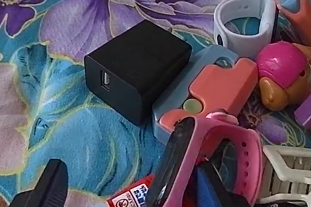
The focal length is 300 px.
- Find the true width of the black charger at <136, 70>. Answer in a sentence.
- A grasp on the black charger at <136, 70> requires a jaw opening of about 1.7 inches.
- Tell me which of the pink toy dog at <287, 70> and the pink wristband at <182, 182> is more distant from the lens. Answer in a sentence.
- Comparing the pink wristband at <182, 182> and the pink toy dog at <287, 70>, the more distant object is the pink toy dog.
